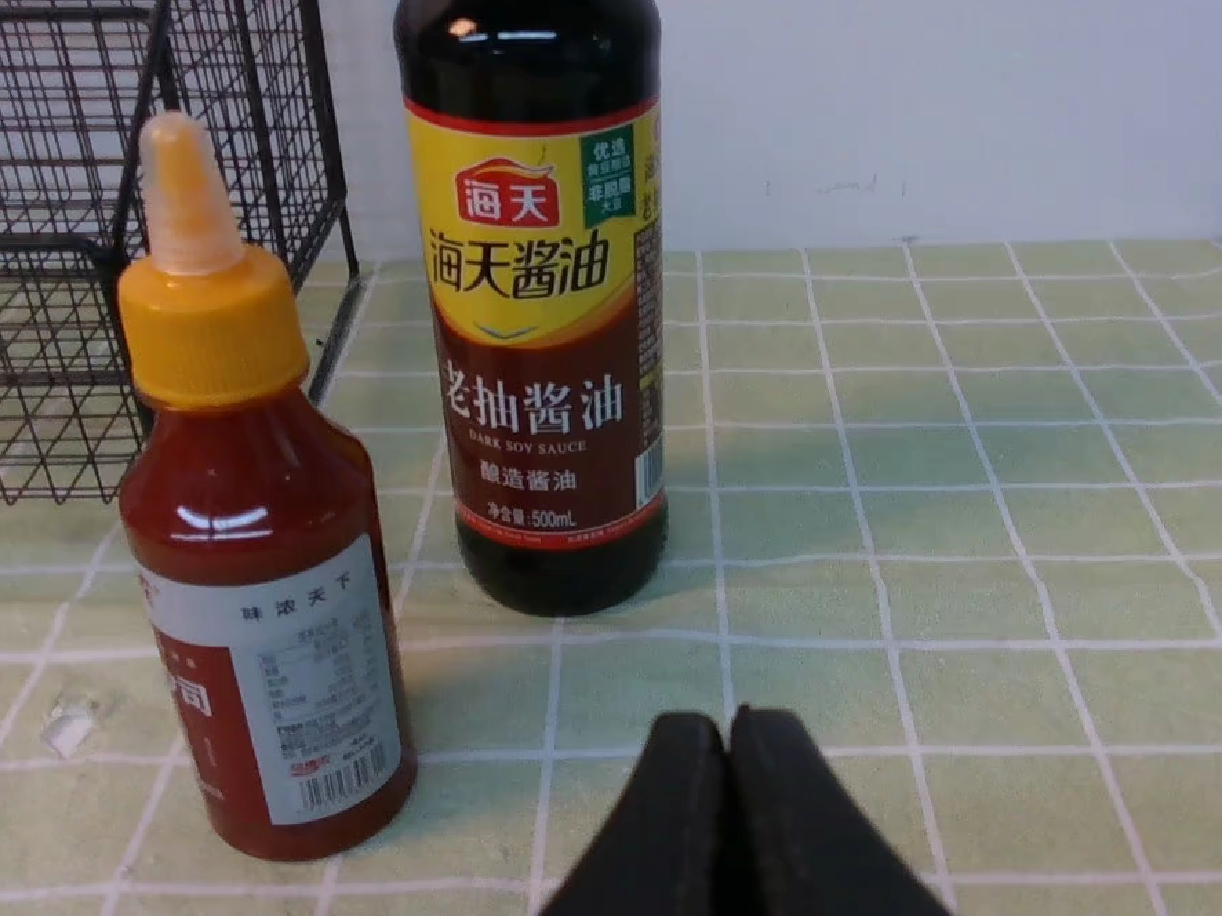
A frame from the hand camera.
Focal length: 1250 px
To grasp the red bottle at [251, 487], the gripper must open about 5.0 cm.
